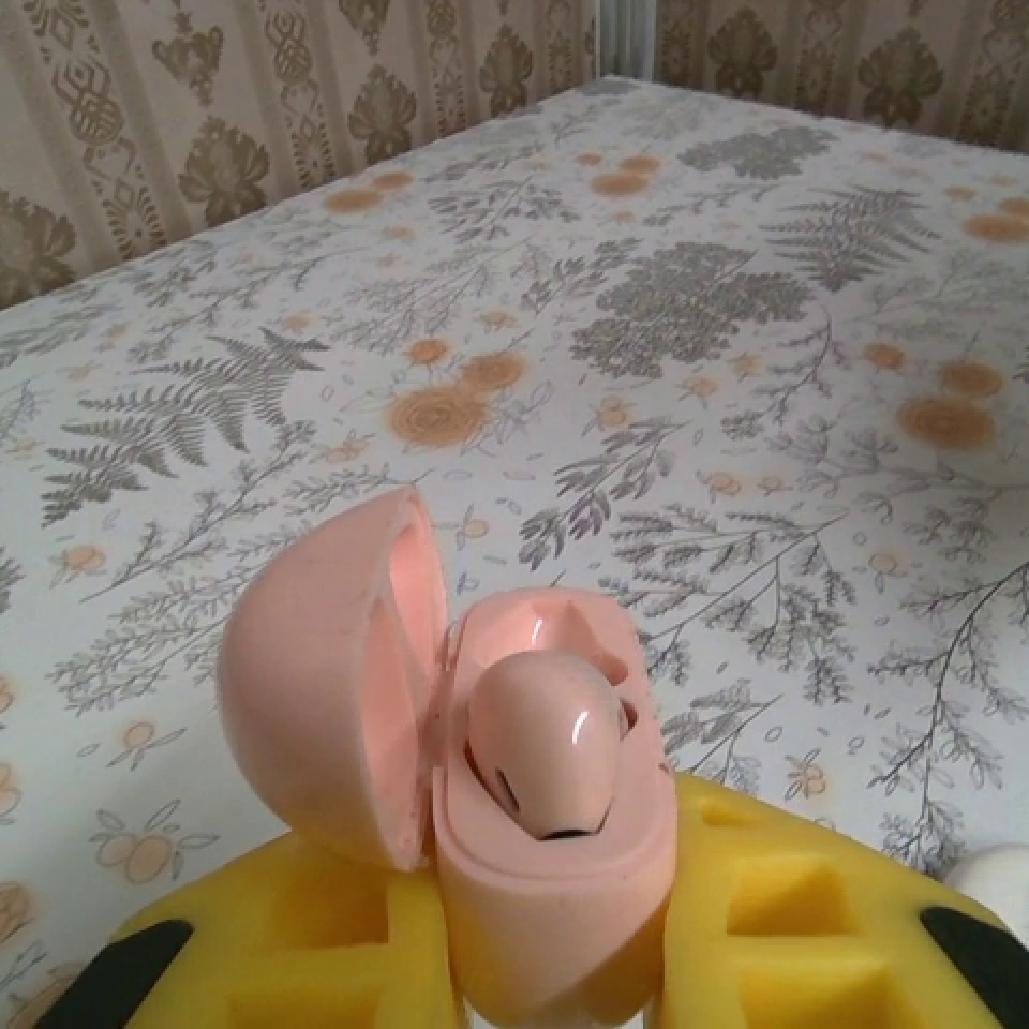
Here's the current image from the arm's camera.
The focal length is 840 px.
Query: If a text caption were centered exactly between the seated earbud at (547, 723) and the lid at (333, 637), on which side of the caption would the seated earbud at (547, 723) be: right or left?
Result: right
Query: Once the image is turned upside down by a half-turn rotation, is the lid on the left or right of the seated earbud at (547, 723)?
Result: right
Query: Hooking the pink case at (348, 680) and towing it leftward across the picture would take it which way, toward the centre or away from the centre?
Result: away from the centre
